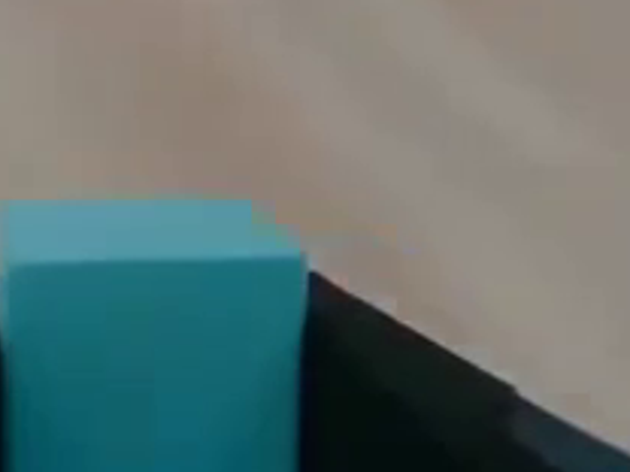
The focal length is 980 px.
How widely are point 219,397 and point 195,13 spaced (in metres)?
0.201

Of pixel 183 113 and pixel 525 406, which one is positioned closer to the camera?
pixel 525 406

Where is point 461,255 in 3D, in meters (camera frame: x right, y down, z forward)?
(0.032, 0.004, 0.246)

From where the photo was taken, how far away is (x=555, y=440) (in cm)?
7.7

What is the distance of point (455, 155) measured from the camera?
25.4 cm

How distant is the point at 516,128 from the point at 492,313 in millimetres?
47

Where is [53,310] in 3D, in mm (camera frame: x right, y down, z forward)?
(-24, 7, 87)

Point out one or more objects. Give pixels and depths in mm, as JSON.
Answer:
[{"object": "teal cube", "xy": [149, 373], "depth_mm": 90}]

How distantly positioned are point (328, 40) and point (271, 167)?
39 millimetres

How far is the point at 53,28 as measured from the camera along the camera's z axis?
0.279 m

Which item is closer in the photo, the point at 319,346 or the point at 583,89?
the point at 319,346

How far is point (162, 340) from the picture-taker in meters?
0.090

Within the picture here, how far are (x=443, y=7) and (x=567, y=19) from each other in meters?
0.029

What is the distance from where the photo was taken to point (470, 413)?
79 millimetres

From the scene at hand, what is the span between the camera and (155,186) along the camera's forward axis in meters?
0.259

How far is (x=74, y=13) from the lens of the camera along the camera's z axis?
0.918 ft

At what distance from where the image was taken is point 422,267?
246 millimetres
